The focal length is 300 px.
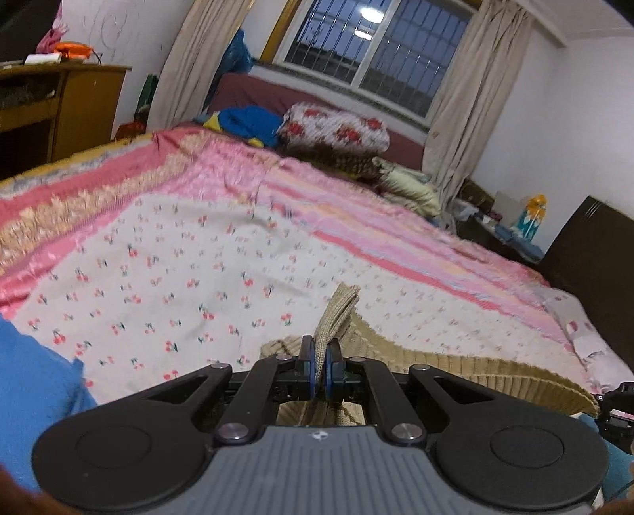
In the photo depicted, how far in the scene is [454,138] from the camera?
1792 mm

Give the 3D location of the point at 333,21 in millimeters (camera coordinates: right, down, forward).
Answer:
(104, -2003, 1686)

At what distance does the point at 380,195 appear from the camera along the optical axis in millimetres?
1579

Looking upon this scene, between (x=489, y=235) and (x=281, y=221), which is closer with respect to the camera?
(x=281, y=221)

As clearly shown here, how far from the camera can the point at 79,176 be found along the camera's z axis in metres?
0.39

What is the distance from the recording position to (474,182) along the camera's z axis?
1.95 metres

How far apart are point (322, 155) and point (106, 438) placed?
5.260 feet

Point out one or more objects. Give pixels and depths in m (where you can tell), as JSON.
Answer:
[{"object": "small beige knitted garment", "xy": [456, 369]}, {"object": "cherry-print bedspread", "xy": [178, 269], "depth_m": 0.314}, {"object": "blue cloth", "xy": [36, 396]}, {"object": "wooden cabinet", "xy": [67, 102]}]

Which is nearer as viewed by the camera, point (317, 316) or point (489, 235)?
point (317, 316)

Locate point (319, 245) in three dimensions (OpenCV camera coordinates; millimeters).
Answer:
(0, -52, 515)

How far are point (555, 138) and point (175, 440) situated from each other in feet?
7.96

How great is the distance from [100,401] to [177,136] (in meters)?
0.89

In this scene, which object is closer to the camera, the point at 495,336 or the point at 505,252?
the point at 495,336

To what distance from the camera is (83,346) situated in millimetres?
188

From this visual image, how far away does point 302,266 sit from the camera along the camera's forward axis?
42.9 cm

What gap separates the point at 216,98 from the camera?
1697 mm

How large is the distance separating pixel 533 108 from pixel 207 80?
245.9 cm

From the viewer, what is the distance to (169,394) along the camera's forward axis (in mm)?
74
